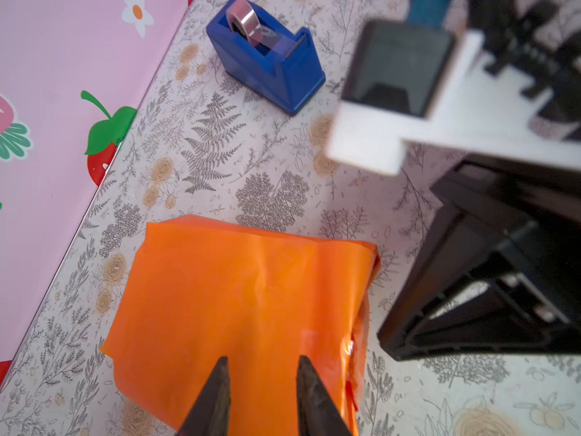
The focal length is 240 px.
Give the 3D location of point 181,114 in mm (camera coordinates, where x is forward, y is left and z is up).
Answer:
(369, 172, 150)

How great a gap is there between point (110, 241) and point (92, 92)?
0.758ft

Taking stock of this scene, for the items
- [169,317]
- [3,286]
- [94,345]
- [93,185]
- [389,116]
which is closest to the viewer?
[389,116]

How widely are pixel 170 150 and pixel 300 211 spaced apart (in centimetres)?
22.5

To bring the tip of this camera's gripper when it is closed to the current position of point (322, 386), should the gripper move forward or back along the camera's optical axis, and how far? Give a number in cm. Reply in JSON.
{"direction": "back", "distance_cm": 1.7}

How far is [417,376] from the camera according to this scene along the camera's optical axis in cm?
19.6

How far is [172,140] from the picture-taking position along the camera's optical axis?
357mm

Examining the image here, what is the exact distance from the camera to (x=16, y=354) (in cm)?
32.4

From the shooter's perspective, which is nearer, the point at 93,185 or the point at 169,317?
the point at 169,317

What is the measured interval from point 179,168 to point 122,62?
0.232 m

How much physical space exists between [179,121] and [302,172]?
0.734 ft

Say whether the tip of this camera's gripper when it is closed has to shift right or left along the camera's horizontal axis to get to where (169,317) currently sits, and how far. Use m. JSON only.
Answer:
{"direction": "left", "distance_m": 0.087}

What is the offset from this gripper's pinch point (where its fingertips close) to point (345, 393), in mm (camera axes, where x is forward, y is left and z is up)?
(42, -39, -37)

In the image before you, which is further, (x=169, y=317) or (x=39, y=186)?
(x=39, y=186)

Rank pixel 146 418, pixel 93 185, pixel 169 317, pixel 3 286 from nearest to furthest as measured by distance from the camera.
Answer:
pixel 169 317
pixel 146 418
pixel 3 286
pixel 93 185

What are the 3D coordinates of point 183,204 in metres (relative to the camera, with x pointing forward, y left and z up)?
(0.309, 0.142, 0.016)

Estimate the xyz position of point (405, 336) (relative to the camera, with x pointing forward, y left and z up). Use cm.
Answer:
(13.2, -5.9, -5.8)

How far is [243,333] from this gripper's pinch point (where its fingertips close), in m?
0.073

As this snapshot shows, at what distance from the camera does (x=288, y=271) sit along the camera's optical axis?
166 mm

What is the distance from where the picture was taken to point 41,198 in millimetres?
330

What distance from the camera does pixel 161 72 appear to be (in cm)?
42.0

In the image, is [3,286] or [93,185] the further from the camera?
[93,185]

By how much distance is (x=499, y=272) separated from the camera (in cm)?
10.2

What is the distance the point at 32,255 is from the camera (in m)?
0.329

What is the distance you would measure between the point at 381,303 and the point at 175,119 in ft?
1.204

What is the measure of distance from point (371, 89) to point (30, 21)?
1.522ft

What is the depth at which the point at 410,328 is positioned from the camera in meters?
0.130
